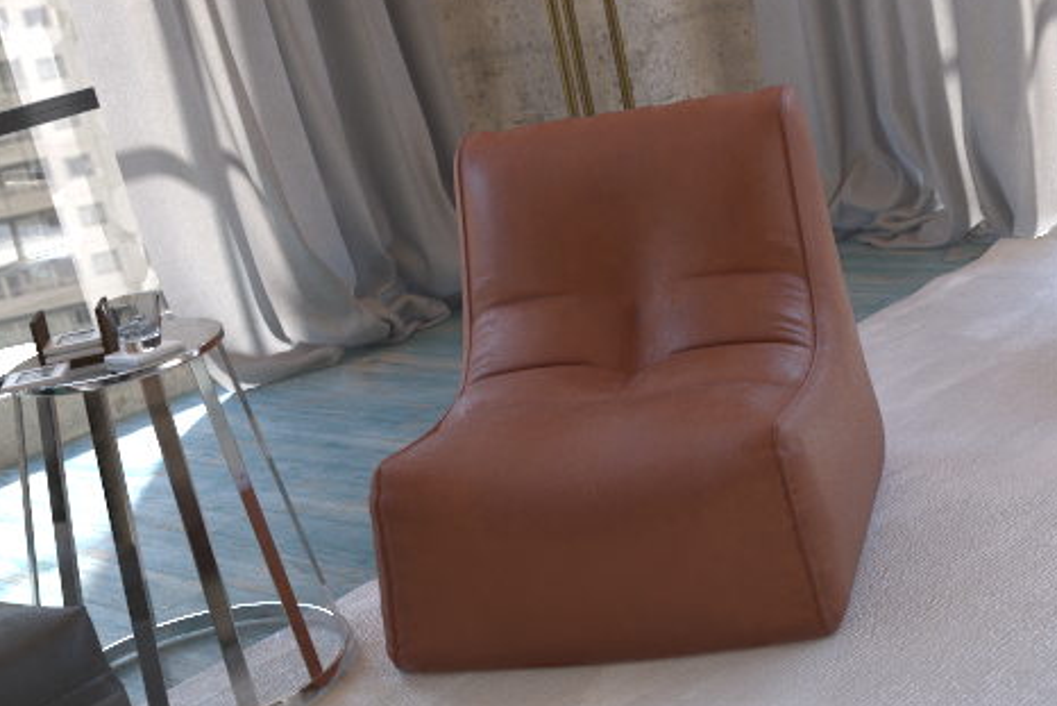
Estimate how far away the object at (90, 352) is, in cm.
324.6
